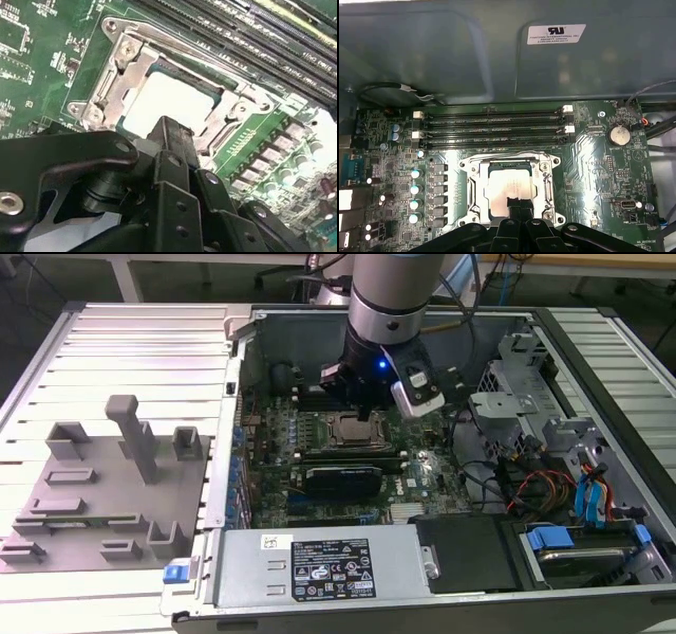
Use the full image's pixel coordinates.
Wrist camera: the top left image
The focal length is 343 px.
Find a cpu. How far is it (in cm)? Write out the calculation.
Pixel: (165, 98)
Endpoints: (136, 97), (202, 128)
Size in pixels = √((202 − 136)² + (128 − 97)²) = 73 px
Real size ≈ 4.3 cm
Distance = focal length × real size ÷ size in pixels = 343 × 4.3 ÷ 73 = 20.2 cm
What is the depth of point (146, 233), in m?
0.085
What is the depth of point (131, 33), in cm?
16.9
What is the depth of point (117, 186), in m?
0.108
